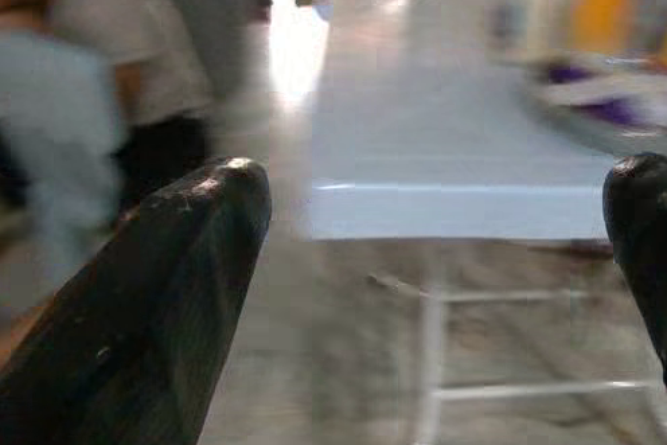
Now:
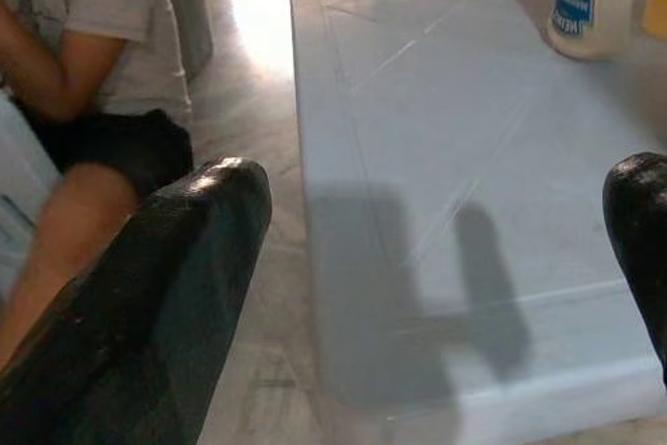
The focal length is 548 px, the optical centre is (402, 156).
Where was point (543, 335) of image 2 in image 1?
[411, 205]
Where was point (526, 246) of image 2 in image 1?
[421, 167]
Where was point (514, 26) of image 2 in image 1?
[478, 53]
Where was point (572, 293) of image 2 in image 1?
[437, 190]
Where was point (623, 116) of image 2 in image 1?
[523, 112]
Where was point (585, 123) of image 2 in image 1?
[495, 113]
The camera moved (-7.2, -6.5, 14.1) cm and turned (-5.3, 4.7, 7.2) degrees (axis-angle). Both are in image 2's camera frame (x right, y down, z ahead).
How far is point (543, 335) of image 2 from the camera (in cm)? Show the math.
Match in image 1: (411, 205)
Lens distortion: small
Corrected for the turn = (411, 205) rotated by (5.3, -4.7, -7.2) degrees = (369, 156)
Parallax in y = 156 − 335 = -179 px
Pixels from centre = 156 − 156 = 0 px
Depth = (focal length × move down − pixels from centre × move ahead) / parallax = (548 × (-6.5) − 0 × 14.1) / (-179) = (-3562 − 0) / (-179) = -3562 / (-179) = 19.9 cm
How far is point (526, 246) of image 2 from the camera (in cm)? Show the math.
Match in image 1: (421, 167)
Lens distortion: small
Corrected for the turn = (421, 167) rotated by (5.3, -4.7, -7.2) degrees = (374, 117)
Parallax in x = 374 − 526 = -152 px
Pixels from centre = 374 − 402 = -28 px
Depth = (focal length × move right − pixels from centre × move ahead) / parallax = (548 × (-7.2) − (-28) × 14.1) / (-152) = (-3945.6 − (-394.8)) / (-152) = -3550.8 / (-152) = 23.4 cm
